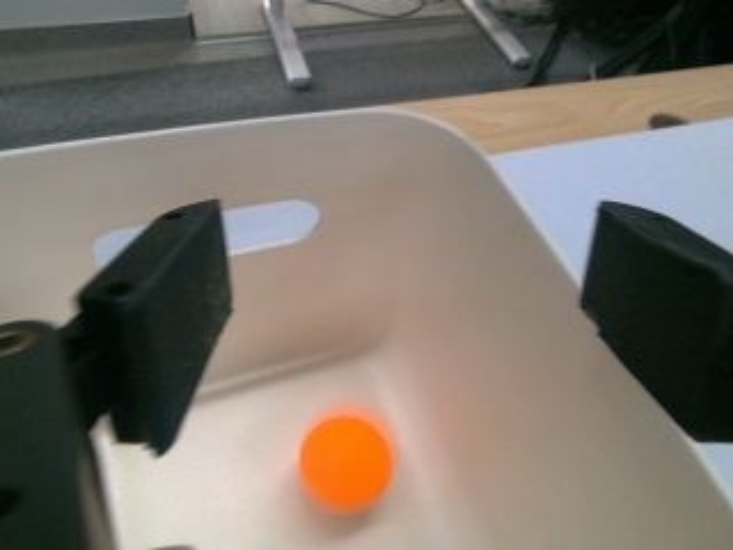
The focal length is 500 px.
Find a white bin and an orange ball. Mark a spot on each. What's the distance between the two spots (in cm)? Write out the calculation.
White bin: pixel (406, 317), depth ≈ 24.3 cm
Orange ball: pixel (347, 454), depth ≈ 22.3 cm
Difference in the image plane ≈ 6.6 cm
Depth difference = 24.3 - 22.3 = 2.0 cm
Total distance = √(difference in the image plane² + depth difference²) = √(6.6² + 2.0²) = 6.9 cm
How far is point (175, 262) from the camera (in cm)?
8.3
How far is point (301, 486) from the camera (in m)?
0.232
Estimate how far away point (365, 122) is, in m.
0.172
